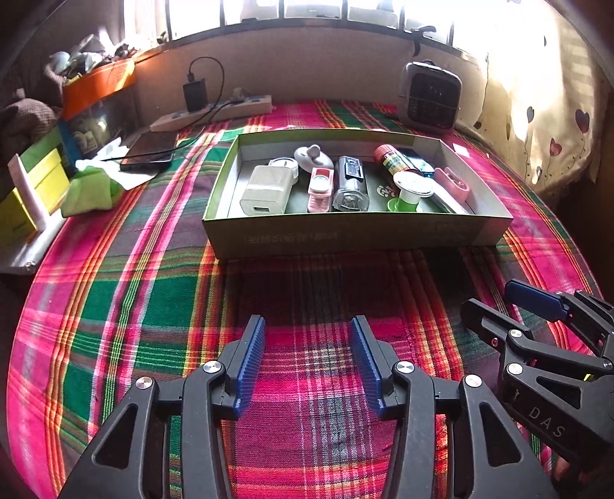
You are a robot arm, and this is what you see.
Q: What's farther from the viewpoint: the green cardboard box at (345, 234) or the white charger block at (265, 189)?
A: I think the white charger block.
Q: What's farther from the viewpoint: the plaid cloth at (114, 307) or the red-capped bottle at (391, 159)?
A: I think the red-capped bottle.
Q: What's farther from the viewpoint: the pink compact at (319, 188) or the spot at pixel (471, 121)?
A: I think the spot at pixel (471, 121).
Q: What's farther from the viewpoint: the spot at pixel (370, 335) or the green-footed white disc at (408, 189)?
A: I think the green-footed white disc at (408, 189).
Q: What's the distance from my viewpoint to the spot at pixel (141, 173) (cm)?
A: About 23.1cm from the camera.
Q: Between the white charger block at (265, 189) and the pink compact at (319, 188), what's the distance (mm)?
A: 40mm or so.
